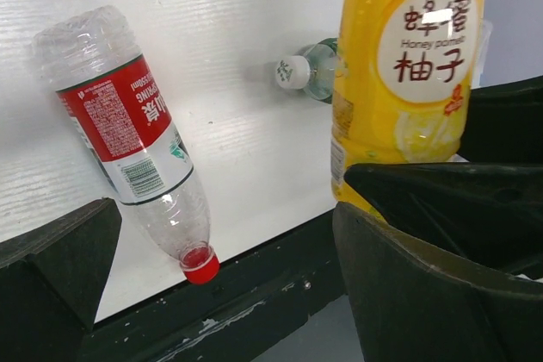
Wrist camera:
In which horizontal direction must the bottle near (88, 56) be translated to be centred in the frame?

Right.

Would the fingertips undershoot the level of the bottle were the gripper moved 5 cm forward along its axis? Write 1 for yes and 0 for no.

1

